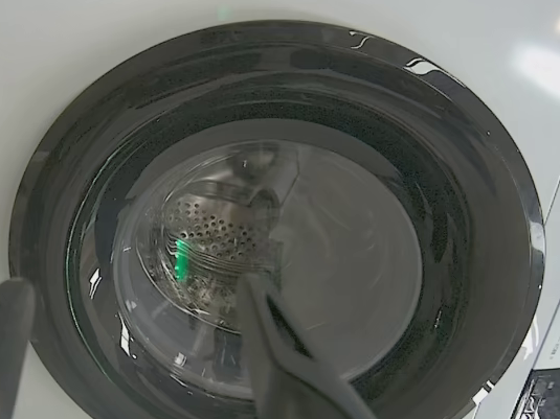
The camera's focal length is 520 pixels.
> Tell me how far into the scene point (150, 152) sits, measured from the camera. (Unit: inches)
16.7 in.
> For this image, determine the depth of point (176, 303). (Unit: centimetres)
55.7 cm.
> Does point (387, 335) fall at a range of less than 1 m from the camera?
Yes.
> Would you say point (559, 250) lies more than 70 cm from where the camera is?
No.
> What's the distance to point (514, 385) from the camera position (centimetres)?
57.0 cm.
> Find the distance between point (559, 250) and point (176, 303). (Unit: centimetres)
34.9 cm.
